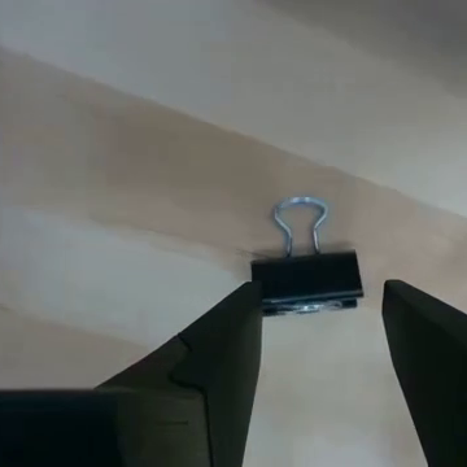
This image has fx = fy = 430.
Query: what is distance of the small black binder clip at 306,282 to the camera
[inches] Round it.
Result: Roughly 5 in from the viewpoint.
